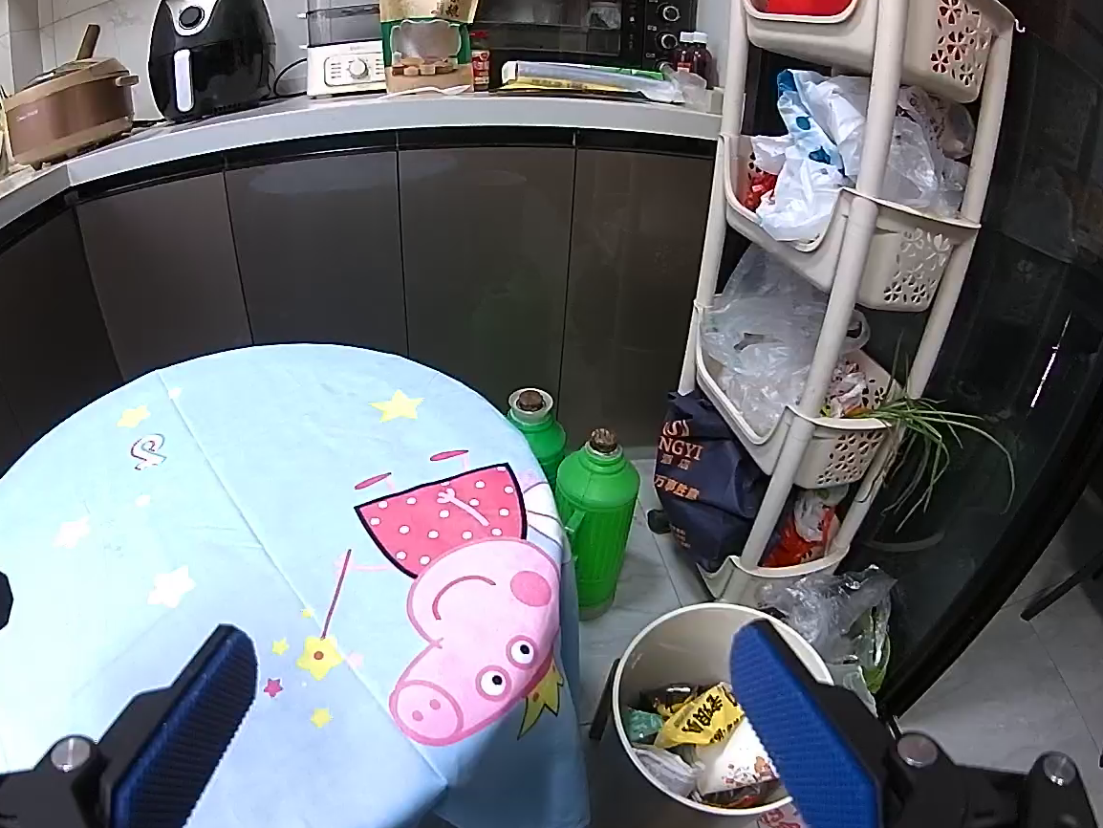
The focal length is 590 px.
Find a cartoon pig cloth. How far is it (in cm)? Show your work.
Pixel: (486, 602)
Edge pixels: (419, 632), (551, 656)
Apparent span = √((551 - 419)² + (656 - 632)²) = 134 px
Actual span ≈ 8.5 cm
Depth = focal length · actual span / apparent span = 590 · 8.5 / 134 = 37.4 cm
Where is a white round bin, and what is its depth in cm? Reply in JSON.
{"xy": [645, 822], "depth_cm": 41.8}
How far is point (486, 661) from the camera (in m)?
0.342
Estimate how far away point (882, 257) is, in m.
0.525
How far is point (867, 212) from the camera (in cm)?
48.9
